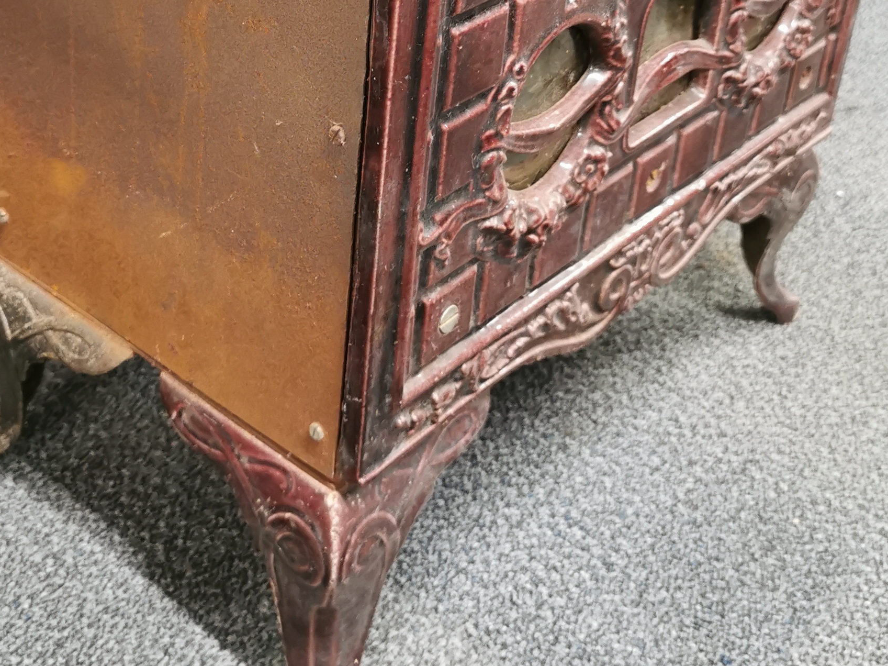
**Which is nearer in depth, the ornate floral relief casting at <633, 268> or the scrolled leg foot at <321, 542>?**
The scrolled leg foot

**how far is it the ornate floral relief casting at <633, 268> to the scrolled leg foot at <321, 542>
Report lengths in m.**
Roughly 0.31 meters

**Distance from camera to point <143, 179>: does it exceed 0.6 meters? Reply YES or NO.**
YES

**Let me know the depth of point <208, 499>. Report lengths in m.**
Roughly 1.51 meters

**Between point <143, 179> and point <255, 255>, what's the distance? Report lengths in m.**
Roughly 0.09 meters

